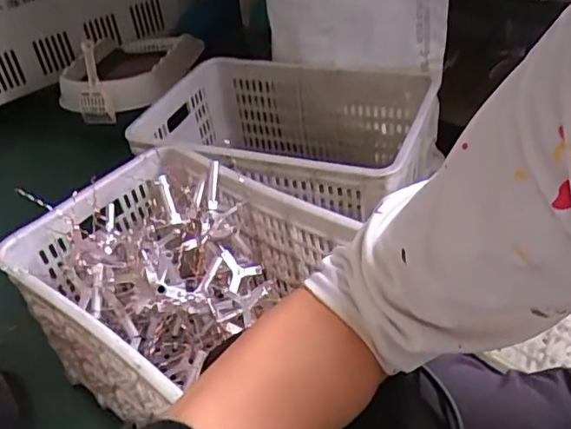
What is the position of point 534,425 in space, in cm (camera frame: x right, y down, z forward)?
(19.1, 16.1, 44.6)

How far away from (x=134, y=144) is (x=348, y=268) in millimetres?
659

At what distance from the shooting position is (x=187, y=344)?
911 mm

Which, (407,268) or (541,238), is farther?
(407,268)

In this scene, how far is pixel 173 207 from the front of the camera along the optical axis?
0.83 m

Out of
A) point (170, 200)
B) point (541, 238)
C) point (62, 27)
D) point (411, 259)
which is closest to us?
point (541, 238)

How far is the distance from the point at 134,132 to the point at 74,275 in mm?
244

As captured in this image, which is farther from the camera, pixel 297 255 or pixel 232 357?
pixel 297 255

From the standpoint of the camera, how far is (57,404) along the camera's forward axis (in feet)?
3.09

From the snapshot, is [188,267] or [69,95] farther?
[69,95]

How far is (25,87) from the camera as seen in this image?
1524 mm

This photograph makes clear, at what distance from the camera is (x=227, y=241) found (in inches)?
32.69

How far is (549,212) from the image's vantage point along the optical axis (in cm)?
26.6

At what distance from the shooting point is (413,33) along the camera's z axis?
3.395ft

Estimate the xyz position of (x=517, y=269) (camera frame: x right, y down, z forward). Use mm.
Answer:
(117, 28, 294)

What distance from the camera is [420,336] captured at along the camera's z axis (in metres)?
0.34

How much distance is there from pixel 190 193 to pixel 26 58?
89.1 cm

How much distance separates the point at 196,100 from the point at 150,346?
1.424 ft

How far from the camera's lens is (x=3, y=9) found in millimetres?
1338

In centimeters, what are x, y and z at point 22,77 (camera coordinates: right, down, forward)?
(-67.5, -35.1, 149.7)

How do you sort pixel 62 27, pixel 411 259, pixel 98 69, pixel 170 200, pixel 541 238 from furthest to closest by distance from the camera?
pixel 62 27 > pixel 98 69 > pixel 170 200 > pixel 411 259 > pixel 541 238

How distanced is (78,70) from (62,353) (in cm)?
63.1

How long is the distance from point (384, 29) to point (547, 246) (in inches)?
33.25
